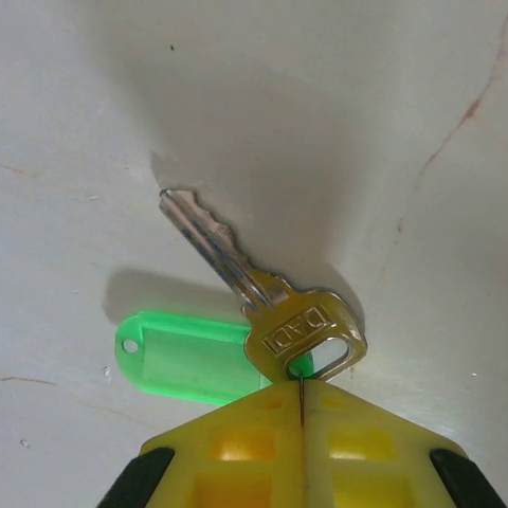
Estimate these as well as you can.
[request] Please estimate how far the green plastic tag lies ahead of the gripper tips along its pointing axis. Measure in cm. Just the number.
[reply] 0.9
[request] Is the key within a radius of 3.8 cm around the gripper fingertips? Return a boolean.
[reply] True
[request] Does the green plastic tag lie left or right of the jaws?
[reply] left
